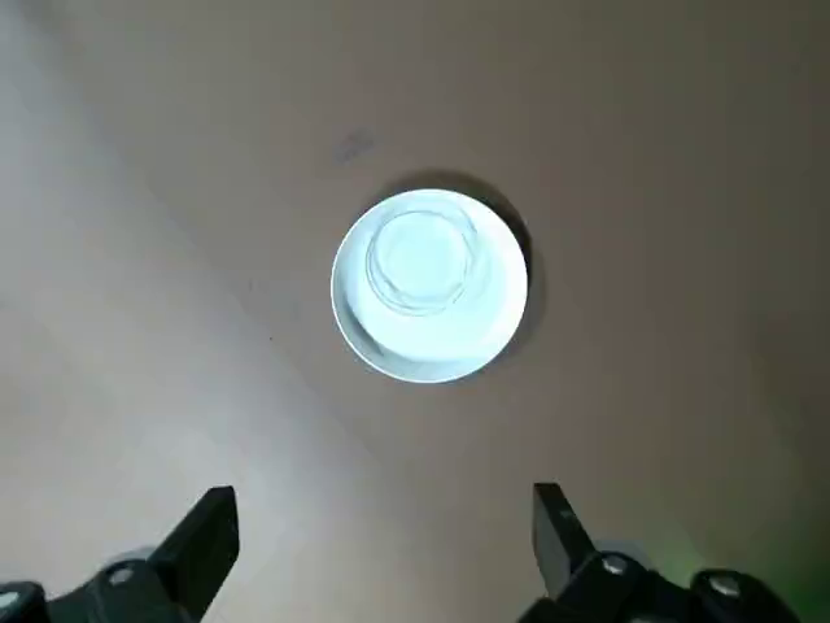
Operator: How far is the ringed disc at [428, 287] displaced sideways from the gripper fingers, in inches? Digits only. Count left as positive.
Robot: -0.7
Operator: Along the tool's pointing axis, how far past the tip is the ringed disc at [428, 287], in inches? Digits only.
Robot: 13.2
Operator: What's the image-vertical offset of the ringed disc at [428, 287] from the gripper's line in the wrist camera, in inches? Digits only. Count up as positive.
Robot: 1.6
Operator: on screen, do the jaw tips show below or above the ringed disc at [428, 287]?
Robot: below
